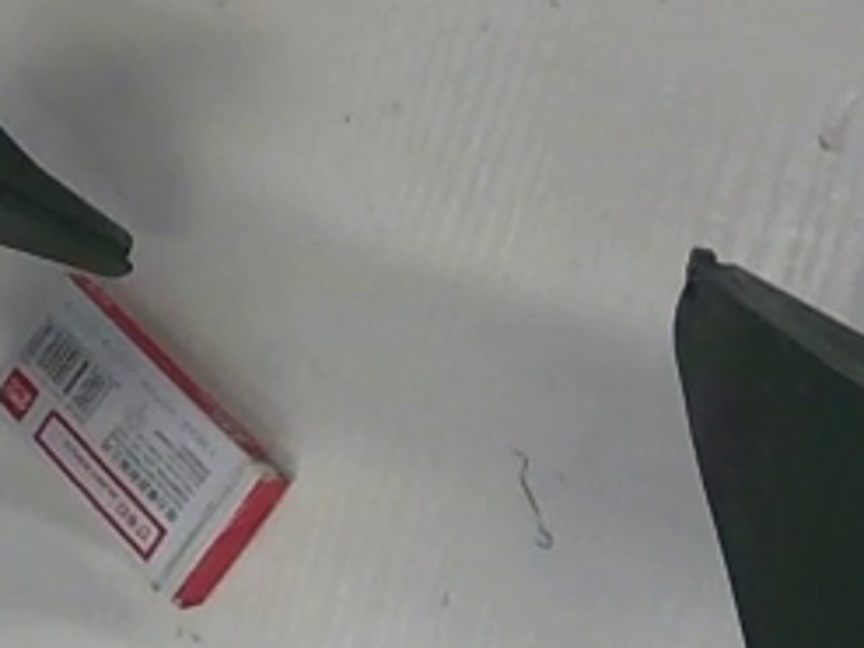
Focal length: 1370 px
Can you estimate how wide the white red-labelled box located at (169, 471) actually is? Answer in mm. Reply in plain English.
Measured across, the white red-labelled box located at (169, 471) comes to 39 mm.
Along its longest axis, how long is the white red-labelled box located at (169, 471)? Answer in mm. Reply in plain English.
The real-world length of the white red-labelled box located at (169, 471) comes to approximately 73 mm.
